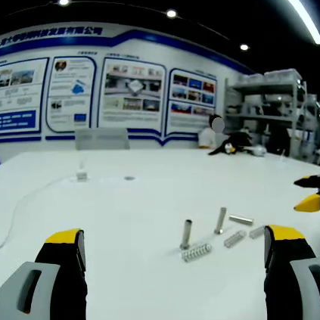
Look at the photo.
For this photo, is the pins seen at (186, 234) or the surface at (299, 121) closer to the camera? Answer in a sentence.
Between the surface at (299, 121) and the pins seen at (186, 234), the nearer to the camera turns out to be the pins seen at (186, 234).

Report the point-to-point distance between the pins seen at (186, 234) and the surface at (85, 150). Answer in a sentence.
Measured point to point, the pins seen at (186, 234) and the surface at (85, 150) are 1.00 metres apart.

how about the surface at (240, 83), is it farther than 1.3 metres from the camera
(yes/no)
yes

How far are the surface at (240, 83) and the surface at (272, 92) from each other? Answer in a sentence.
In the real scene, the surface at (240, 83) and the surface at (272, 92) are separated by 0.63 metres, point to point.

